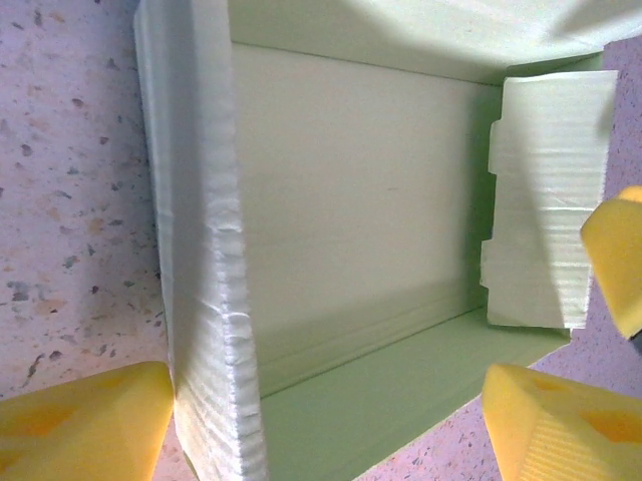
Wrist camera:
**Question:** The surface at x=548, y=125 nearer to the lens than the surface at x=147, y=237?
A) No
B) Yes
**Answer:** A)

**Question:** farther from camera: the surface at x=128, y=83 or the surface at x=423, y=278?
A) the surface at x=128, y=83
B) the surface at x=423, y=278
**Answer:** B)

**Question:** distance camera the surface at x=497, y=419
A) 9 centimetres
B) 2 centimetres
C) 5 centimetres
**Answer:** A)

